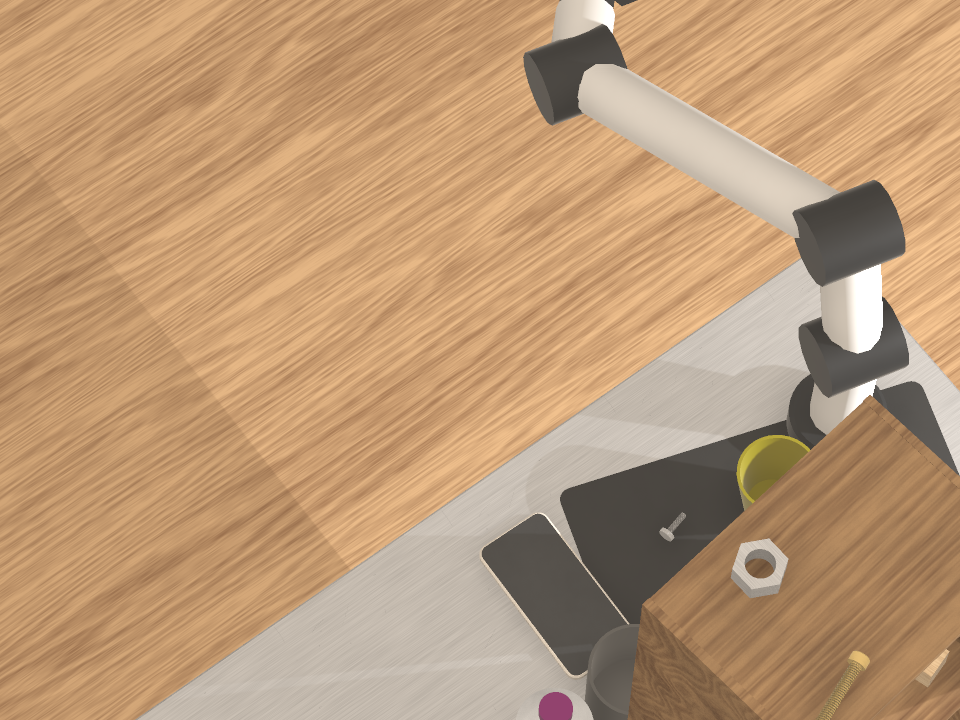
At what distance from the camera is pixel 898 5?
4.557m

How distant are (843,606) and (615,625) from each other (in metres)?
0.592

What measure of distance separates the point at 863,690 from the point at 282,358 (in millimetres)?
1483

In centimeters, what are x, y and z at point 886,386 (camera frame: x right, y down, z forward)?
(38.5, 2.5, 370.8)

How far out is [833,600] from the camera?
3.035 meters

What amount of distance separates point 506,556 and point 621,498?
12.4 centimetres

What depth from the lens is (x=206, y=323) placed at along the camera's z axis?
4.389m

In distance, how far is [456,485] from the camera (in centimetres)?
431.3

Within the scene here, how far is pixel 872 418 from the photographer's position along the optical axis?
10.159 feet

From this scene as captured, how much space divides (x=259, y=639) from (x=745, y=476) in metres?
0.473

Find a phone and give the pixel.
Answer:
[552, 591]

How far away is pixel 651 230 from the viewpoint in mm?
4439

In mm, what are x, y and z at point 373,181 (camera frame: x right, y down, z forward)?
(-121, -203, 4461)

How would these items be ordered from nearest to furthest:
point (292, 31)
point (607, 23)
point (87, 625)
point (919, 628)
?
point (919, 628), point (607, 23), point (87, 625), point (292, 31)

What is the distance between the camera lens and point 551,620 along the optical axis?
3603 millimetres

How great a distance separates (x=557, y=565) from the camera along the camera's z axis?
142.69 inches

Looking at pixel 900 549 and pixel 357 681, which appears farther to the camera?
pixel 357 681

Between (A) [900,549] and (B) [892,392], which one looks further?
(B) [892,392]
